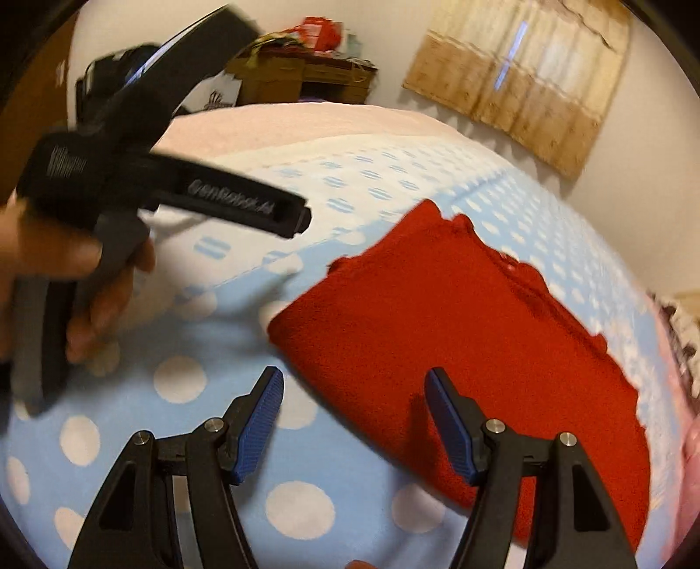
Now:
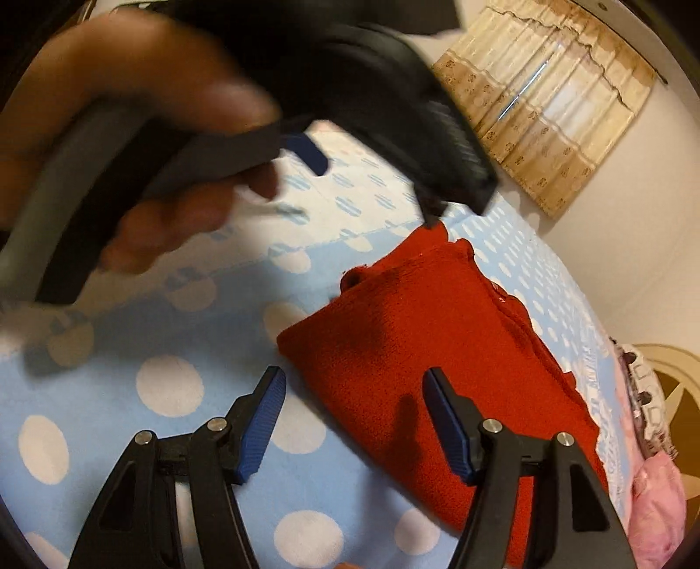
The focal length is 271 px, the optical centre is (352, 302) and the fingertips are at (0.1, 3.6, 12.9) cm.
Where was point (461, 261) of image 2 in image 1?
[458, 236]
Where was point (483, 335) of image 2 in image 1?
[490, 308]
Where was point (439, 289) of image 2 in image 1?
[433, 268]
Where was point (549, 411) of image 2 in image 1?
[575, 379]
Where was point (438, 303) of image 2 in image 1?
[432, 283]
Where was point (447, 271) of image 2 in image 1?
[442, 248]
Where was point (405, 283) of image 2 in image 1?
[393, 268]
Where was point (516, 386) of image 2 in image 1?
[533, 357]
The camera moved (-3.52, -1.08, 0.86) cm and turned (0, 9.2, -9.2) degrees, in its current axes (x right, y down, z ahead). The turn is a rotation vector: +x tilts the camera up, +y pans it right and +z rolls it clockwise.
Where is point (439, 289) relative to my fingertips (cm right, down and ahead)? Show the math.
Same point in image 1: (433, 268)
Lens distortion: small
With the camera's turn undone = (433, 268) rotated by (0, -9.2, 9.2) degrees = (392, 279)
Shift in x = 392 - 439 = -47 px
Pixels from centre = 392 - 352 = 40 px
Depth = (focal length * move right - pixels from centre * move ahead) / shift = (271 * (-3.52) - 40 * 0.86) / (-47) = (-953.92 - 34.4) / (-47) = -988.32 / (-47) = 21.0 cm
Right of the camera ≈ 7.0 cm
Down from the camera ≈ -1.1 cm
From the fingertips = (right, down, depth) - fingertips = (7.0, -1.1, 21.0) - (0.1, 3.6, 12.9) = (6.9, -4.7, 8.1) cm
Would closing now pinch that exact spot? no
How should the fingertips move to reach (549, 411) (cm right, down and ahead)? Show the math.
Same point in image 1: (575, 379)
Lens distortion: large, but it has little effect on this depth
With the camera's turn undone = (575, 379) rotated by (0, -9.2, 9.2) degrees = (497, 399)
Shift in x = 497 - 549 = -52 px
Pixels from centre = 497 - 352 = 145 px
Depth = (focal length * move right - pixels from centre * move ahead) / shift = (271 * (-3.52) - 145 * 0.86) / (-52) = (-953.92 - 124.7) / (-52) = -1078.62 / (-52) = 20.7 cm
Right of the camera ≈ 20.3 cm
Down from the camera ≈ 11.2 cm
From the fingertips = (right, down, depth) - fingertips = (20.3, 11.2, 20.7) - (0.1, 3.6, 12.9) = (20.2, 7.6, 7.8) cm
Would closing now pinch that exact spot? no
